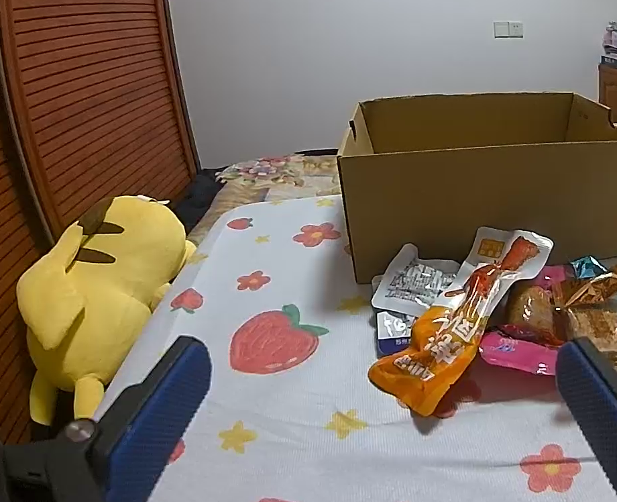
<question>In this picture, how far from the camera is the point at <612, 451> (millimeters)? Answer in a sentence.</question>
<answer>Seen from the camera, the point at <612, 451> lies at a depth of 63 millimeters.</answer>
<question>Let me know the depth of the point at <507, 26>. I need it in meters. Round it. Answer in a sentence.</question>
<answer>From the lens, the point at <507, 26> is about 1.81 meters away.</answer>
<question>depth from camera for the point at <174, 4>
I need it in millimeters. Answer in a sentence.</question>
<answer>The distance between the lens and the point at <174, 4> is 1967 millimeters.</answer>
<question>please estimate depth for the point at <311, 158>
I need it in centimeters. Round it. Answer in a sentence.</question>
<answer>The camera sees the point at <311, 158> at a depth of 154 centimeters.</answer>
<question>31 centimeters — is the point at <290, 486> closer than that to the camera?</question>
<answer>Yes.</answer>
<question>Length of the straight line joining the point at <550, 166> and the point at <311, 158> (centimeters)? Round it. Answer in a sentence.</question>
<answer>The estimated distance from the point at <311, 158> to the point at <550, 166> is 130 centimeters.</answer>
